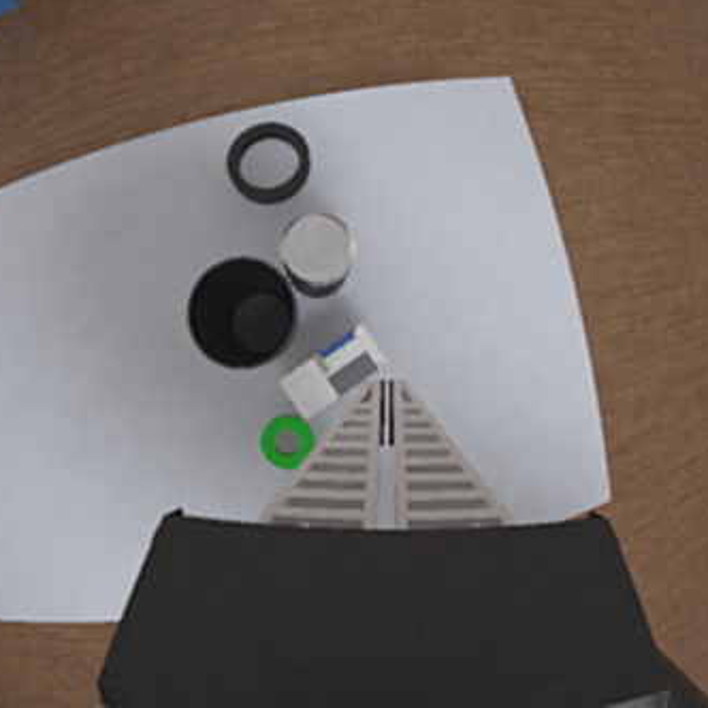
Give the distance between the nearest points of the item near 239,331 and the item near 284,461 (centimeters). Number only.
7.2
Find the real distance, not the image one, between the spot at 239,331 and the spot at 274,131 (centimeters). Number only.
24.9
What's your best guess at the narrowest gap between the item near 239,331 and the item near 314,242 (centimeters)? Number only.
0.8
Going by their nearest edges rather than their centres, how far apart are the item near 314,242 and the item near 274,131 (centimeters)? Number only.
5.7
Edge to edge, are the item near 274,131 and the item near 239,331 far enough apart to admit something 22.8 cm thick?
No.
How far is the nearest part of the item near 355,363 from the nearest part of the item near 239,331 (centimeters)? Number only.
1.8
